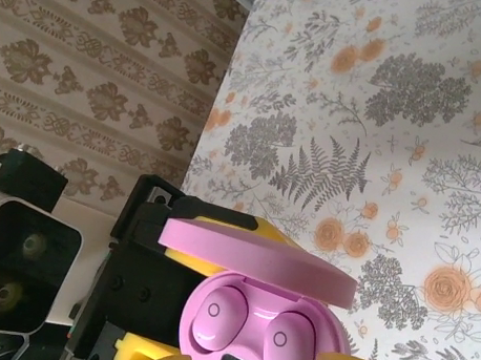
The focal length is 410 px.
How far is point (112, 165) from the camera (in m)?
0.743
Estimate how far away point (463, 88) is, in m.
0.409
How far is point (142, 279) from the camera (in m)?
0.175
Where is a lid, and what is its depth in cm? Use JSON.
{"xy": [257, 253], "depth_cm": 9.7}
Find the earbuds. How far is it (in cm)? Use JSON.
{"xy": [222, 316], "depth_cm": 13.0}
